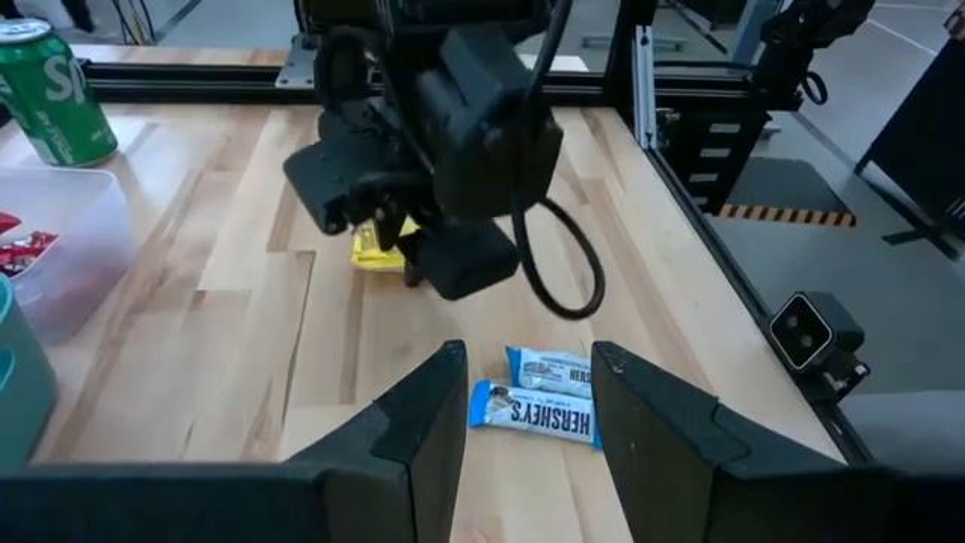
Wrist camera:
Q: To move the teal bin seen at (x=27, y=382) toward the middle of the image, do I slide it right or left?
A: right
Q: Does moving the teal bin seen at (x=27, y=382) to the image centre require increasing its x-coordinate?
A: yes
